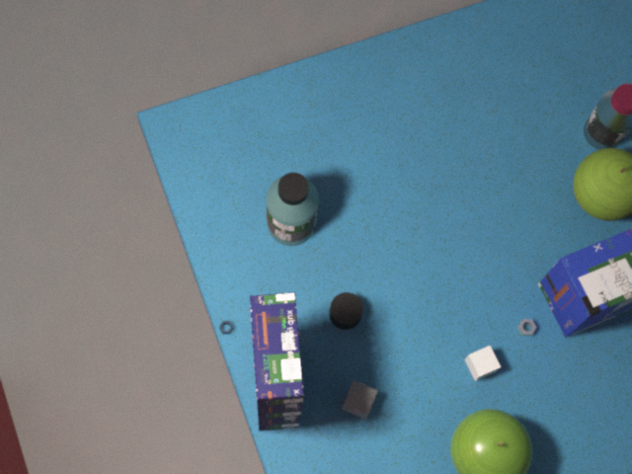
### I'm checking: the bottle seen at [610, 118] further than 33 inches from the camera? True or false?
true

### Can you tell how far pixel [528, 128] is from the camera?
about 48.1 inches

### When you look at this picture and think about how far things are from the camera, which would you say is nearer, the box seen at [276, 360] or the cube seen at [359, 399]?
the box

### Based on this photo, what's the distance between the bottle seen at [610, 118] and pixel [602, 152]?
about 1.5 inches

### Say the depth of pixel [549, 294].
about 45.0 inches

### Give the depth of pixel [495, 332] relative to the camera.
about 45.1 inches

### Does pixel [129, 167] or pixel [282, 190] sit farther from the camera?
pixel [129, 167]

